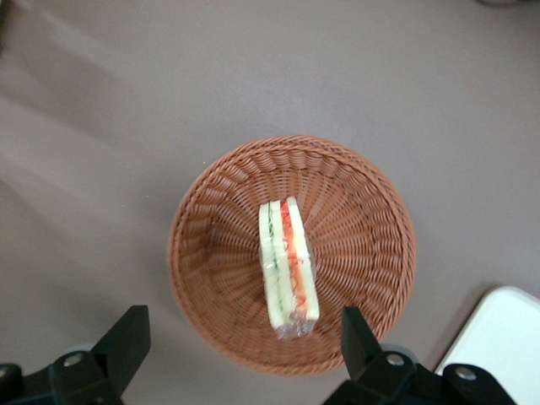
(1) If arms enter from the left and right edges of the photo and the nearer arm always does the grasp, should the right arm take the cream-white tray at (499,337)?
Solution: Yes.
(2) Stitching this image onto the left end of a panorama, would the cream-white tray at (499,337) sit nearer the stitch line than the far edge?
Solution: Yes.
